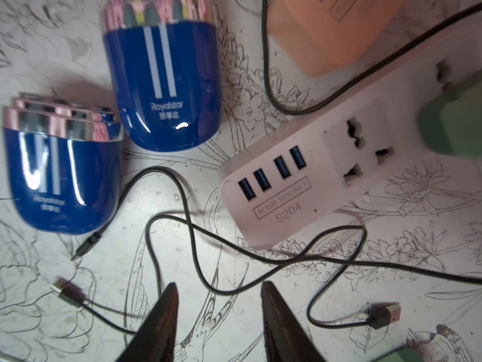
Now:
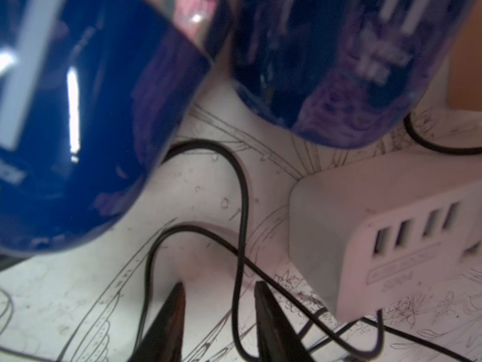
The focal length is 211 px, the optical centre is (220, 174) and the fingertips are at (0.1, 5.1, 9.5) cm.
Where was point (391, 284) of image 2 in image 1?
[283, 215]
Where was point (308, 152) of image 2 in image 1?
[214, 151]
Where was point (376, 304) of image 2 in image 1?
[281, 233]
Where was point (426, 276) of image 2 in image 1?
[318, 203]
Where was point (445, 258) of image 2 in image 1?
[324, 186]
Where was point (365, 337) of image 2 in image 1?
[374, 285]
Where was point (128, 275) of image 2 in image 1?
[141, 253]
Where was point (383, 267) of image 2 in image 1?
[263, 204]
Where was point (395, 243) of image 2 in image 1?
[261, 187]
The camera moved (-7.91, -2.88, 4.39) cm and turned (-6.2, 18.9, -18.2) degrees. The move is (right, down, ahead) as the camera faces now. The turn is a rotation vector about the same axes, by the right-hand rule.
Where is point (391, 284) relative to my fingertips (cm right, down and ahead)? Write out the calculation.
In image 1: (283, 215)
Lens distortion: small
Without the rotation = (283, 215) rotated by (6.2, -18.9, 18.2) degrees = (201, 197)
Disparity in x = 201 - 391 = -190 px
Pixels from centre = 201 - 220 = -19 px
Depth = (focal length · move right - pixels from centre · move ahead) / disparity = (211 · (-7.91) - (-19) · 4.39) / (-190) = (-1669.01 - (-83.41)) / (-190) = -1585.6 / (-190) = 8.3 cm
Right of the camera ≈ 6.7 cm
Down from the camera ≈ 4.0 cm
Offset = (right, down, depth) - fingertips = (6.7, 4.0, 8.3) - (0.1, 5.1, 9.5) = (6.6, -1.1, -1.2) cm
Between the fingers? no
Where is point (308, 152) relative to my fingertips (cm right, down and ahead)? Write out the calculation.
In image 1: (214, 151)
Lens distortion: small
Without the rotation = (214, 151) rotated by (6.2, -18.9, 18.2) degrees = (154, 113)
Disparity in x = 154 - 308 = -154 px
Pixels from centre = 154 - 220 = -66 px
Depth = (focal length · move right - pixels from centre · move ahead) / disparity = (211 · (-7.91) - (-66) · 4.39) / (-154) = (-1669.01 - (-289.74)) / (-154) = -1379.27 / (-154) = 9.0 cm
Right of the camera = (x - centre x) · depth / focal length = (308 - 220) · 9.0 / 211 = 3.8 cm
Down from the camera = (y - centre y) · depth / focal length = (152 - 174) · 9.0 / 211 = -0.9 cm
Offset = (right, down, depth) - fingertips = (3.8, -0.9, 9.0) - (0.1, 5.1, 9.5) = (3.7, -6.0, -0.5) cm
Between the fingers? no
